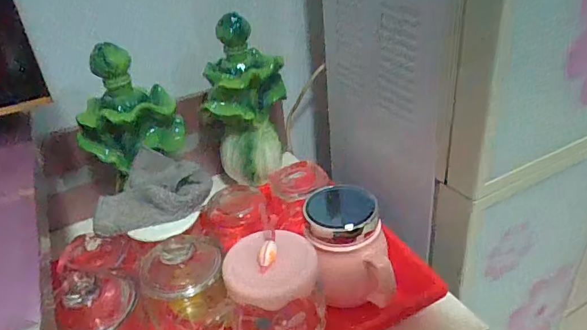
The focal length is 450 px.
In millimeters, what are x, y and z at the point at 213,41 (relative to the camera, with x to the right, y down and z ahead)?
(-109, -167, 608)

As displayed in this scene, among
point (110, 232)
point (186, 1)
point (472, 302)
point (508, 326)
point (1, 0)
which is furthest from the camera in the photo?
point (508, 326)

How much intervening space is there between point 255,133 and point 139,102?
16.7cm

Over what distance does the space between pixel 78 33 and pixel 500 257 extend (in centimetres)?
61.4

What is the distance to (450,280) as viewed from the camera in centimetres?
61.0

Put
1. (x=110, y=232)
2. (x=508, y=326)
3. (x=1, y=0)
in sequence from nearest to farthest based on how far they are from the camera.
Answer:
(x=1, y=0) → (x=110, y=232) → (x=508, y=326)

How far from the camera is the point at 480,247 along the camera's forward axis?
0.596 metres

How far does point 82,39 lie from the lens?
511 millimetres

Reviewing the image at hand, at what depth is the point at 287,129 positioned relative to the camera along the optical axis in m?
0.796

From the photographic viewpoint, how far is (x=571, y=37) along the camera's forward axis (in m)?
0.493

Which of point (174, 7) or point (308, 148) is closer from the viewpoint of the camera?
point (174, 7)

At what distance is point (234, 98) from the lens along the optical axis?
58.7 cm

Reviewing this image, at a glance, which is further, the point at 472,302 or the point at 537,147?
the point at 472,302

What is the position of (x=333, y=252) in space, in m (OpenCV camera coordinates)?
(0.039, 0.085, 0.439)

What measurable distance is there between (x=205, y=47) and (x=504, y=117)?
15.87 inches

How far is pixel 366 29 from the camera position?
0.598 m

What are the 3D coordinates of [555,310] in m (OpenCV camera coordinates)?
(0.466, 0.259, 0.807)

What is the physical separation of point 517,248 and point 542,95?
243mm

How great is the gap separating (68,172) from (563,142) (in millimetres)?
682

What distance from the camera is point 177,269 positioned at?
0.418m

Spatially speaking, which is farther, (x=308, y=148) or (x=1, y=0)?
(x=308, y=148)

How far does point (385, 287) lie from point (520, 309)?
427 mm

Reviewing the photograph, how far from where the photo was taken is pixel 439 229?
57.6 cm
